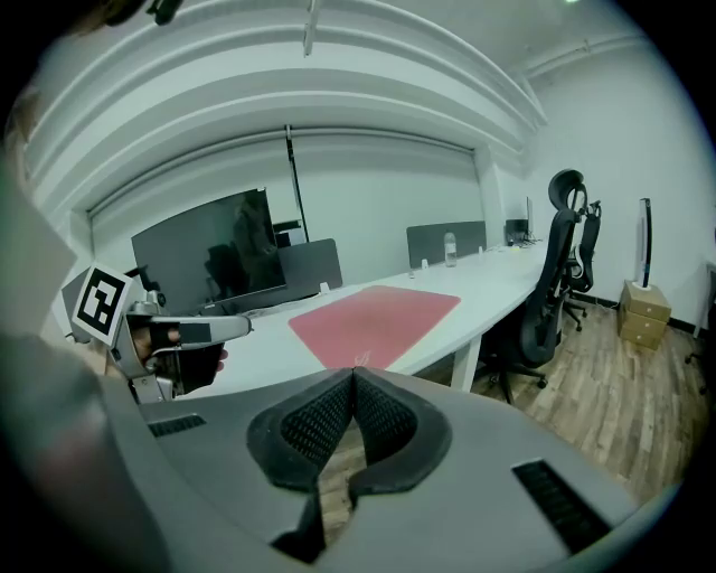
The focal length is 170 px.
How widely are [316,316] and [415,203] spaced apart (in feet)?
3.673

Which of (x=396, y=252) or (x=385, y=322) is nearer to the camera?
(x=385, y=322)

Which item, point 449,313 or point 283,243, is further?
point 283,243

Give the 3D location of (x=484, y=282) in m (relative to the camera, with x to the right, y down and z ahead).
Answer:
(0.507, -0.003, 0.580)

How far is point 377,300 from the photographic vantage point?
60.6cm

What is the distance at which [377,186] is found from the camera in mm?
1073

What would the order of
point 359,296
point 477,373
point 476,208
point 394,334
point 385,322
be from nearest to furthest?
point 394,334 → point 385,322 → point 359,296 → point 477,373 → point 476,208

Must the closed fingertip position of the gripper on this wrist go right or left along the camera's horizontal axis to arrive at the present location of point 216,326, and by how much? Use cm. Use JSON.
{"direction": "left", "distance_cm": 13.9}

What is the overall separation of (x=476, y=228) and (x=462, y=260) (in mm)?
322

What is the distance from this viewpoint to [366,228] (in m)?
1.093

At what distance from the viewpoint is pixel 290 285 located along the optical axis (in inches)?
28.95

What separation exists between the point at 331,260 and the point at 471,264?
78.8cm

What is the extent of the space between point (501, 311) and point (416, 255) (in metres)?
0.602

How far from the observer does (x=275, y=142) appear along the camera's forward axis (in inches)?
32.33

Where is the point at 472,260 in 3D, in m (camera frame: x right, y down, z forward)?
(0.747, -0.150, 0.970)

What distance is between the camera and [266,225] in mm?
519

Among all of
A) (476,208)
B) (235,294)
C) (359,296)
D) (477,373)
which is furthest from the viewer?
(476,208)

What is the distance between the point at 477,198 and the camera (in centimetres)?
140.6

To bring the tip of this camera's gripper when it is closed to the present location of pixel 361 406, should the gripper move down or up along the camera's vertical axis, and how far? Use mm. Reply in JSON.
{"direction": "down", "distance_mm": 23}

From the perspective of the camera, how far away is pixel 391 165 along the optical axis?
1078 millimetres

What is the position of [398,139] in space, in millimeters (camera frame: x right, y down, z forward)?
(322, -1120, 1064)

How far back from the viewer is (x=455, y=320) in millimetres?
383

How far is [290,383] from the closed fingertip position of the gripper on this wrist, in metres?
0.040

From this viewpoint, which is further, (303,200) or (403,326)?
(303,200)

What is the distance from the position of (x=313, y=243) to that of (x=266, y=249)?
236 mm

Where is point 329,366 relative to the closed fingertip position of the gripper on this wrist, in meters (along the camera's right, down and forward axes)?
(-0.048, 0.110, 0.204)

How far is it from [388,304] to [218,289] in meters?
0.602
